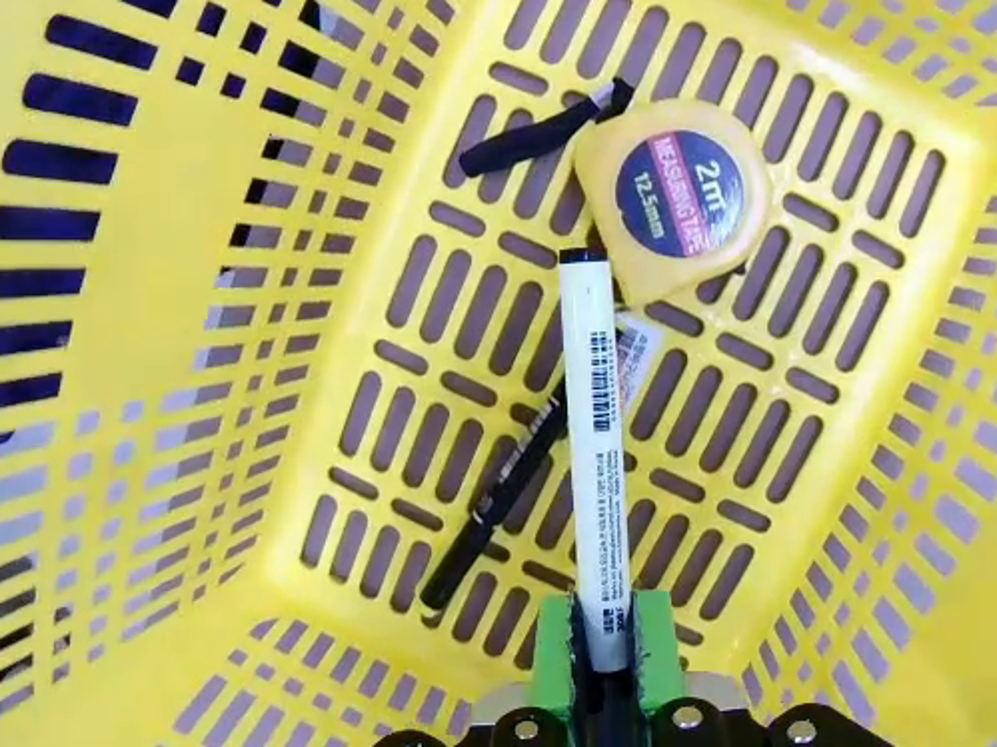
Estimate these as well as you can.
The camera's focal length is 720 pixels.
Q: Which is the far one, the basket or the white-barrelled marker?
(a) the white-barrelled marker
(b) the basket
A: b
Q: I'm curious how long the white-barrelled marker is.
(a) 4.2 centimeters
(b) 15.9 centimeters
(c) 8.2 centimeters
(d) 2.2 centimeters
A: c
